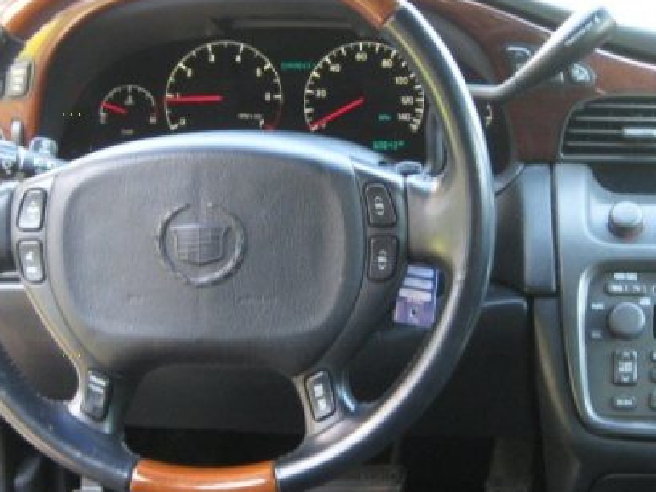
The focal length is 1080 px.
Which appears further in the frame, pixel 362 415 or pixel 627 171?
pixel 627 171

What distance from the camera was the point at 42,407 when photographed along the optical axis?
1396mm

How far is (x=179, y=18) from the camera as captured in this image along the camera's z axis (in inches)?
71.2

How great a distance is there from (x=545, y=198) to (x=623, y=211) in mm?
123

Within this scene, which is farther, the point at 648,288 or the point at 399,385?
the point at 648,288

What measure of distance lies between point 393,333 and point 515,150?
0.35 meters

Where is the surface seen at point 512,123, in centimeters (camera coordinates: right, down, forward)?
(29, -19, 171)

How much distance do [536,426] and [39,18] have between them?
1.08 m

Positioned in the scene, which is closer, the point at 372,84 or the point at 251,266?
the point at 251,266

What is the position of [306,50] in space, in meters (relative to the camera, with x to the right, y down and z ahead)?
(-0.04, -0.33, 1.83)

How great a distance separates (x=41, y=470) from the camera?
7.35ft

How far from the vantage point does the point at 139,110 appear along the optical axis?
1915 mm

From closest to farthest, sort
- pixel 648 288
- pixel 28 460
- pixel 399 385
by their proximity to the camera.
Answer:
pixel 399 385 → pixel 648 288 → pixel 28 460

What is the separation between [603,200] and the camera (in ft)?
5.60

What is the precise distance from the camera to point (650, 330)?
1.66 m

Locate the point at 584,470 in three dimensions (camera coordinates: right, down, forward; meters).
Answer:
(0.42, 0.37, 1.76)

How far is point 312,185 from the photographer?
1.42 m

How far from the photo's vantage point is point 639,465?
5.66 feet

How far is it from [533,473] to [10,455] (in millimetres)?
1047

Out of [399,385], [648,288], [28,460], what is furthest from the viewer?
[28,460]

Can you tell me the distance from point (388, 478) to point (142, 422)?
0.51 meters

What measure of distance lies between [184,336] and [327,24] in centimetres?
62

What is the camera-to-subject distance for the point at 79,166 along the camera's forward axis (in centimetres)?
150
